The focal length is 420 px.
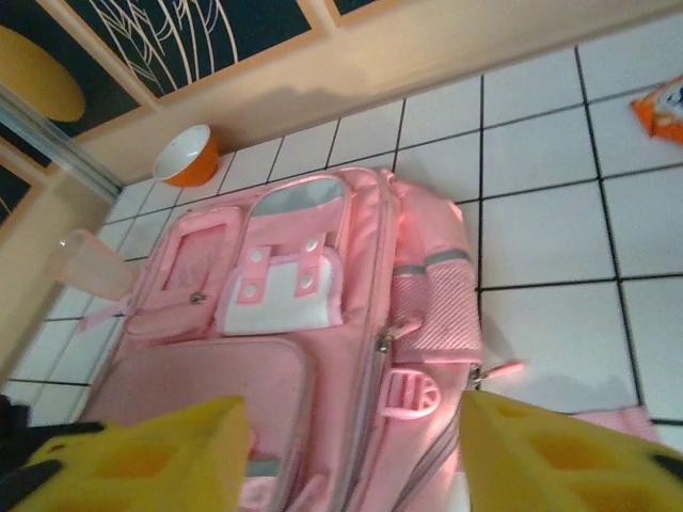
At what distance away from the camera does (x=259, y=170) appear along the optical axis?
2.074ft

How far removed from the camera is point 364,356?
0.302 meters

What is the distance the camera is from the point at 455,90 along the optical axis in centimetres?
51.6

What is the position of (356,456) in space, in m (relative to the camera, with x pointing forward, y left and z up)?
(0.267, -0.010, -0.124)

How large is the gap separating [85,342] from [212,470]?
2.077 feet

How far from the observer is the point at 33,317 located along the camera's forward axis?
726mm

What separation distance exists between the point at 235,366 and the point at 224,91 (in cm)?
48.3

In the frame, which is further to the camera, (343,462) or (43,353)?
(43,353)

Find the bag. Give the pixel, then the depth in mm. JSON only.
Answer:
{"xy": [267, 320], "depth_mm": 335}

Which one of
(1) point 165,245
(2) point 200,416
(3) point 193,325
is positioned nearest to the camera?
(2) point 200,416

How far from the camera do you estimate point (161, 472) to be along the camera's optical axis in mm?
62

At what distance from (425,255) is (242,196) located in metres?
0.218

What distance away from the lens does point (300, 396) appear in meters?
0.287

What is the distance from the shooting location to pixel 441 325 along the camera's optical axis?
0.306 meters

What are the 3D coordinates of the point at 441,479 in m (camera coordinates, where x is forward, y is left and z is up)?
(0.264, -0.063, -0.138)

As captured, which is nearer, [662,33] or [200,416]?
[200,416]

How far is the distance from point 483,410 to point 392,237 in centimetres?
29.0

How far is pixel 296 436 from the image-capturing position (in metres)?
0.272
